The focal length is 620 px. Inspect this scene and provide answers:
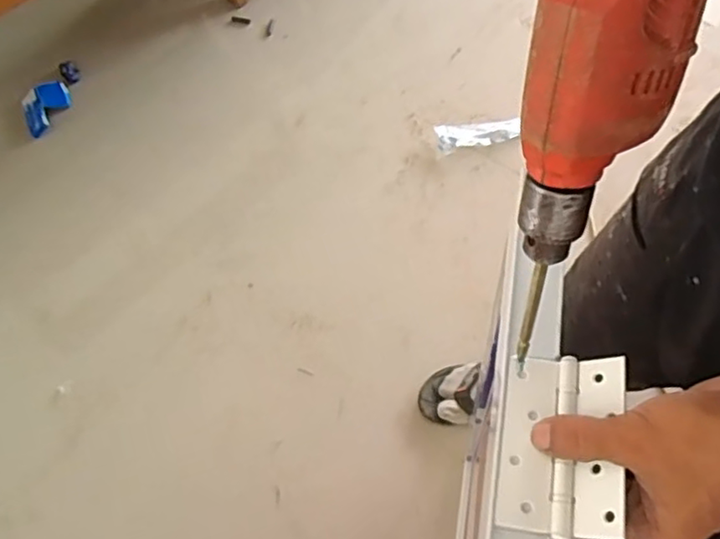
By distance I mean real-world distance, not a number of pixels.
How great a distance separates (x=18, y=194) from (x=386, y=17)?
1.045m

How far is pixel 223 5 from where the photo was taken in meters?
1.758

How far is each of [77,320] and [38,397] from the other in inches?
11.42

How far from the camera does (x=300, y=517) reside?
1.124 m

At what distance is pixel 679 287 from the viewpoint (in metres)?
0.512

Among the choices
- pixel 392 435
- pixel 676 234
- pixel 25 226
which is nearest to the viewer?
pixel 676 234

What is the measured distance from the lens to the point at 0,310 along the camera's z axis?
1.484 m

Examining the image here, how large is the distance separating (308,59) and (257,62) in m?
0.135

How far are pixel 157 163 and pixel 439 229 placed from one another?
2.582 ft

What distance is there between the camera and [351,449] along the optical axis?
116.8cm

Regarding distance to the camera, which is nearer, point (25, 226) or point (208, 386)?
point (208, 386)

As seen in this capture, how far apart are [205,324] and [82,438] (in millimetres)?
308

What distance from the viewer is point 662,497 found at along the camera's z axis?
12.23 inches

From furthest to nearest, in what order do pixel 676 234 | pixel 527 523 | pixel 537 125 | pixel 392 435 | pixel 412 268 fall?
pixel 412 268 → pixel 392 435 → pixel 676 234 → pixel 527 523 → pixel 537 125

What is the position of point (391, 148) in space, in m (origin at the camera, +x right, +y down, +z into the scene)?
(0.076, -0.289, 1.485)

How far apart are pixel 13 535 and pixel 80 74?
1114 mm

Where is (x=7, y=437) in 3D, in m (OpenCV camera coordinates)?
(-0.690, 0.329, 1.265)

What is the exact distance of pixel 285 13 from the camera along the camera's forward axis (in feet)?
5.688

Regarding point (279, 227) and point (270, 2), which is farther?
point (270, 2)

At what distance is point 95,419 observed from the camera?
4.029 ft

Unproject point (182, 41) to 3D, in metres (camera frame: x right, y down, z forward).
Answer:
(-0.483, -0.622, 1.722)

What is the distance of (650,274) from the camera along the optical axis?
1.784ft

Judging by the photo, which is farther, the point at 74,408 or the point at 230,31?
the point at 230,31
